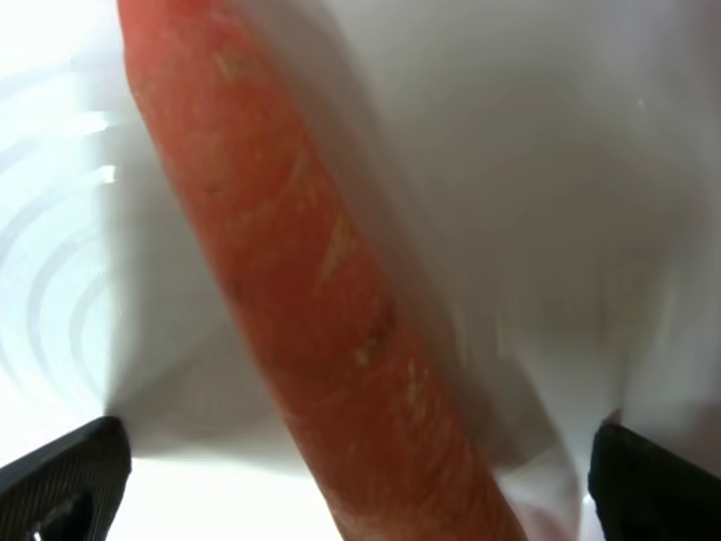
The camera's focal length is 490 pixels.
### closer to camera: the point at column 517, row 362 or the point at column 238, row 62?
The point at column 238, row 62

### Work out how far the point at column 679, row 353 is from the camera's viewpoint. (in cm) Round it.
8 cm

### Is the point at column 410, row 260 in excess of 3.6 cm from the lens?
Yes

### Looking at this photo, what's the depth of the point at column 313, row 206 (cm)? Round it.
7 cm

